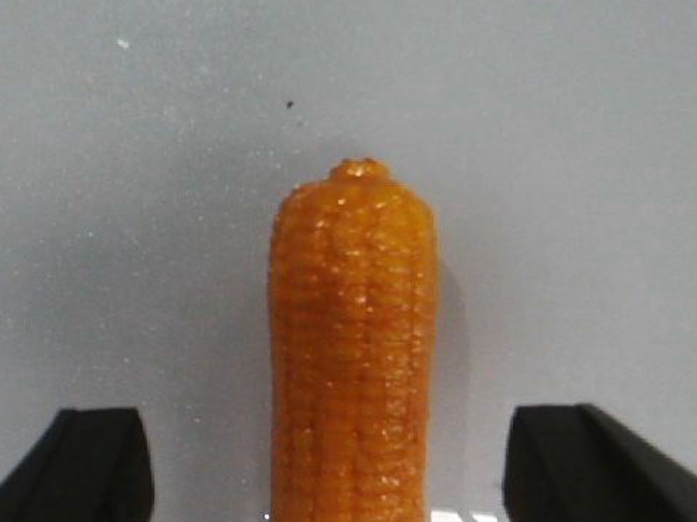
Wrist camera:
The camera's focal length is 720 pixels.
[INFO] farther from lens, the surface at <410, 344> or the surface at <638, 481>: The surface at <410, 344>.
[INFO] the surface at <308, 213> camera distance: 17.8 centimeters.
[INFO] the surface at <638, 481> to the surface at <308, 213> dist: 10.6 centimeters.
[INFO] distance from camera to the surface at <31, 346>: 21.7 centimeters.
